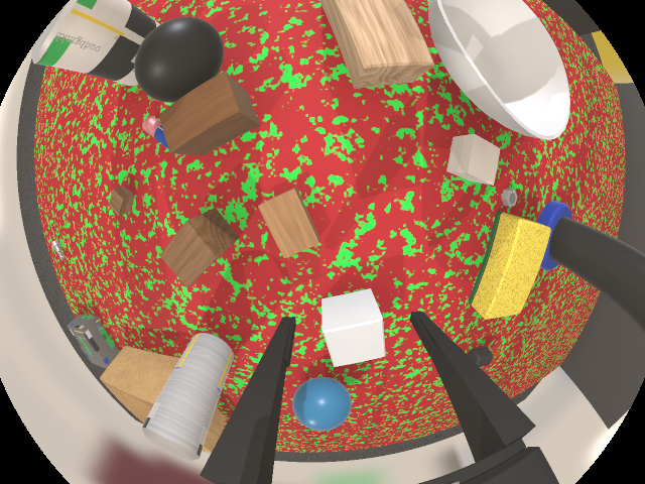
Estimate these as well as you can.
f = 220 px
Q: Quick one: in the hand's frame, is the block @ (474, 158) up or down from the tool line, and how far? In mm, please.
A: Up by 111 mm.
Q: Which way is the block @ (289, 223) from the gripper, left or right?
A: Left.
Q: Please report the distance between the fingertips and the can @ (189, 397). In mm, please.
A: 153 mm.
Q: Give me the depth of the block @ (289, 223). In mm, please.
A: 150 mm.
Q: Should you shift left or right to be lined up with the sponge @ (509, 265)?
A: Right.
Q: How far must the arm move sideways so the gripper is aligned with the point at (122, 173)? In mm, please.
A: Left by 220 mm.
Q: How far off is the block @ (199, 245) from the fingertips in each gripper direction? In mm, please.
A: Left by 100 mm, up by 52 mm, forward by 0 mm.
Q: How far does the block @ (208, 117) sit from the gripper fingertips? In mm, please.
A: 155 mm.
